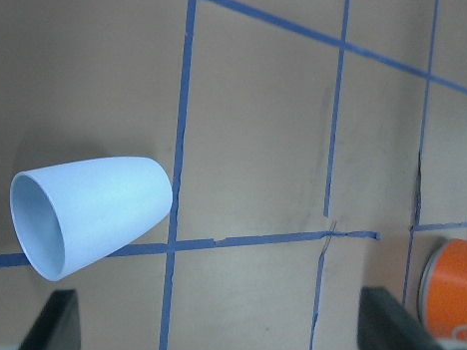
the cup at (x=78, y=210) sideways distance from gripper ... left by 0.082 m
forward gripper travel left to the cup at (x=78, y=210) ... 0.135 m
